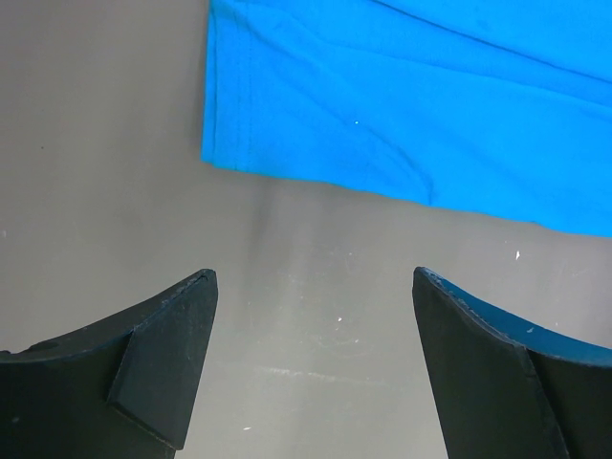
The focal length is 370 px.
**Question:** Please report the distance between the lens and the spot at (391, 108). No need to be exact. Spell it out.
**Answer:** two hundred forty-one millimetres

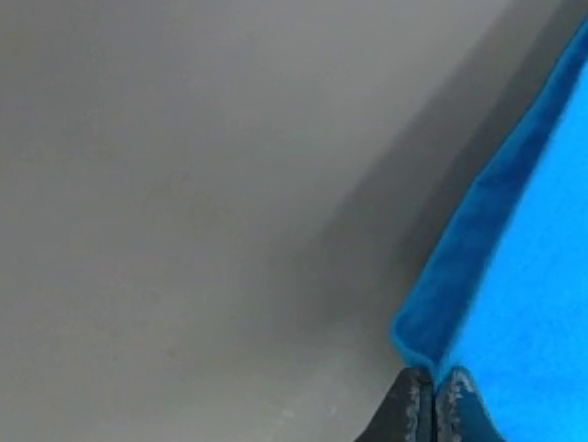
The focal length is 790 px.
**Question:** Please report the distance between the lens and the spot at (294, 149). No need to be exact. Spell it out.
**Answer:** one hundred fifty-six millimetres

